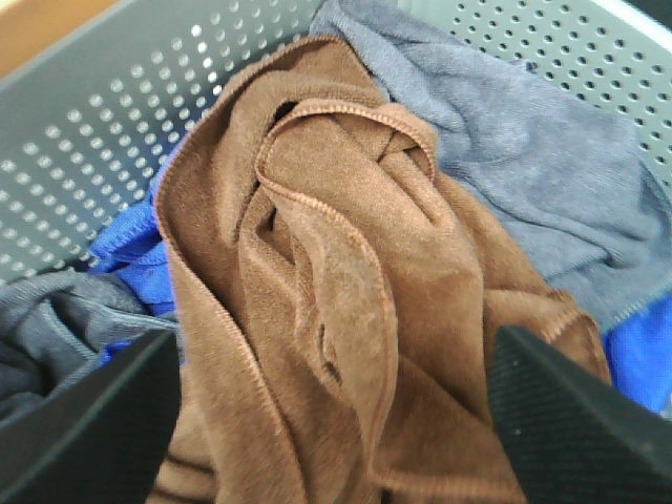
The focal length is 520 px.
Q1. Estimate the vertical offset, in the gripper's frame, from the end-effector axis to the grey cloth at x=525, y=138.
A1. up: 1.8 cm

Q2. For the bright blue cloth at x=127, y=247, what's the left/right correction for the gripper?
Options: left: 10.5 cm | right: 10.5 cm
A2. left: 10.5 cm

Q3. What side-to-side motion aligns the claw with the grey cloth at x=525, y=138?
Options: right: 10.8 cm | left: 10.8 cm
A3. right: 10.8 cm

Q4. Find the depth of the bright blue cloth at x=127, y=247.
Options: 43.0 cm | 27.1 cm
A4. 27.1 cm

